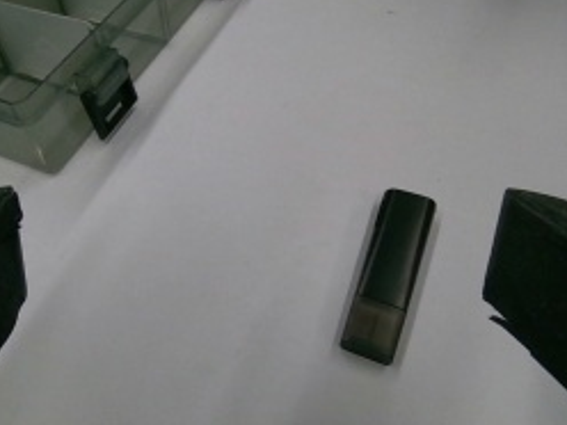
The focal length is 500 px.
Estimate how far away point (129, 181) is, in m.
0.202
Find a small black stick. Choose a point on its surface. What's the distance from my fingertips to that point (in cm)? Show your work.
Where the fingertips would meet: pixel (261, 238), depth ≈ 11.4 cm
Small black stick: pixel (387, 275), depth ≈ 16.1 cm
Forward = object depth − fingertip depth = 16.1 − 11.4 = 4.7 cm
Right of the fingertips ≈ 4.5 cm
Down from the fingertips ≈ 1.5 cm
Distance = √(forward² + right² + down²) = √(4.7² + 4.5² + 1.5²) = 6.7 cm
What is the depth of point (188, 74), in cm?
24.0
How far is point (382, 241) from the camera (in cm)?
16.8
